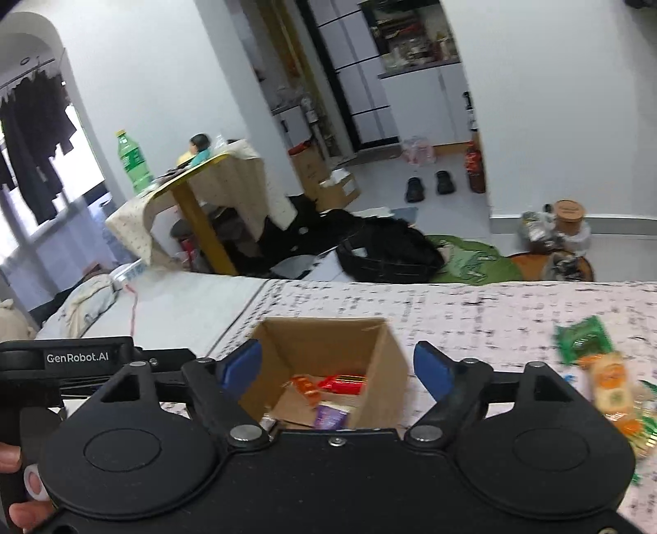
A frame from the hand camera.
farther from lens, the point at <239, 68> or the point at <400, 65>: The point at <400, 65>
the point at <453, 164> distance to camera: 2.03 metres
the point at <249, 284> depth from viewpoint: 0.63 metres
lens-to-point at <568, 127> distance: 0.82 metres
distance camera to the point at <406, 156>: 2.34 metres
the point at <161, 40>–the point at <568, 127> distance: 2.05 metres
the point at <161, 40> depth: 1.15 metres
